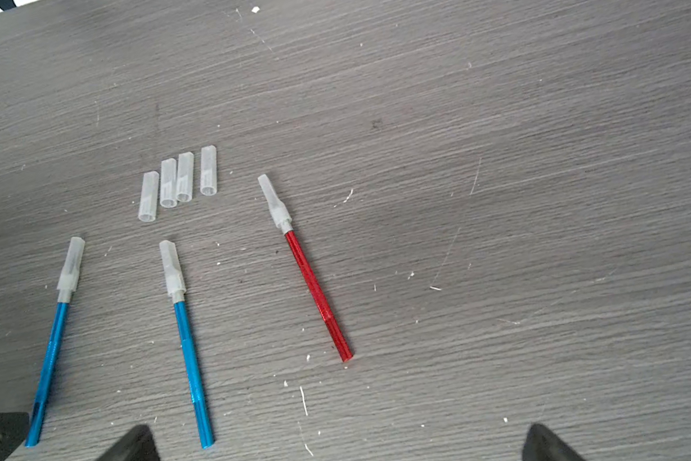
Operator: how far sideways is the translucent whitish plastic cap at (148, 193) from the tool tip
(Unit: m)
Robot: The side-to-side move that centers the gripper on the translucent whitish plastic cap at (148, 193) is 0.168 m left.
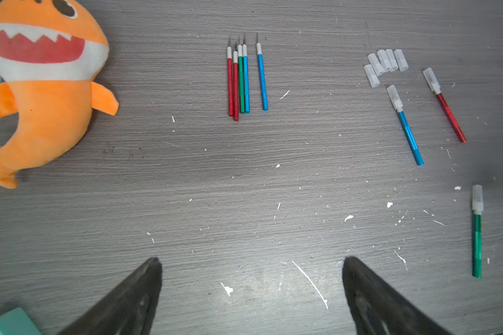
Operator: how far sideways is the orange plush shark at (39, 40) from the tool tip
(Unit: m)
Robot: The side-to-side move that centers the gripper on the orange plush shark at (39, 40) is 0.232 m left.
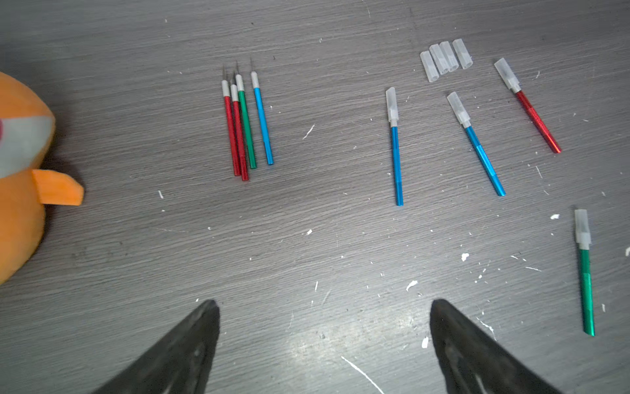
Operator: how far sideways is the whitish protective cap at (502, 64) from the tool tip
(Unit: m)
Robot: The side-to-side move that centers the gripper on the whitish protective cap at (502, 64) is 0.250 m right.
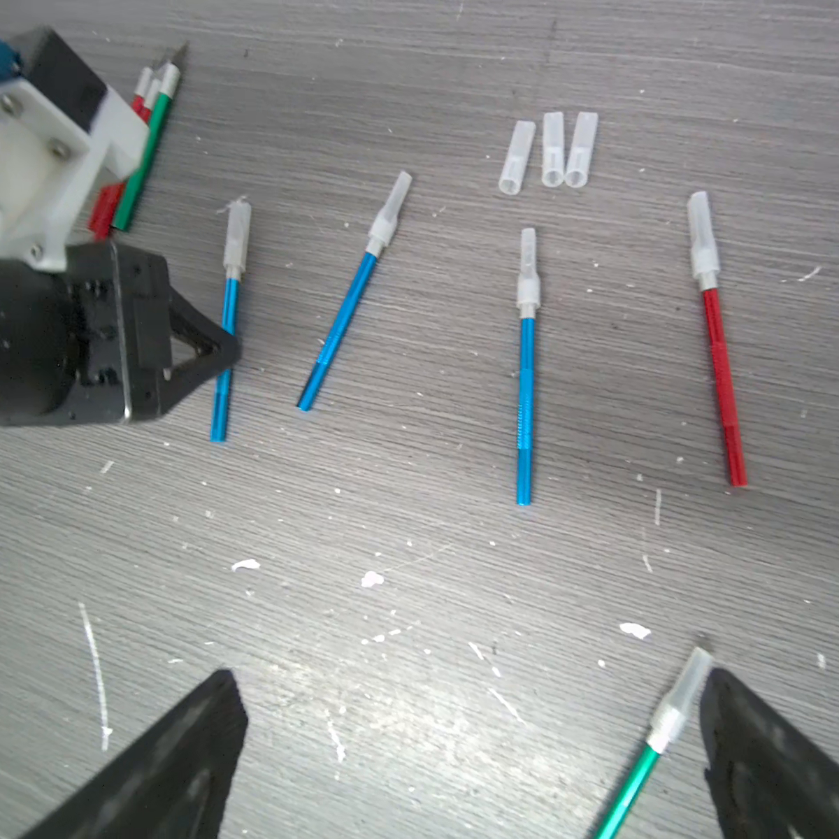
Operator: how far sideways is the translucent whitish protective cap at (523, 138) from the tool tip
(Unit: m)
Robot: The side-to-side move that centers the gripper on the translucent whitish protective cap at (523, 138) is 0.024 m right.
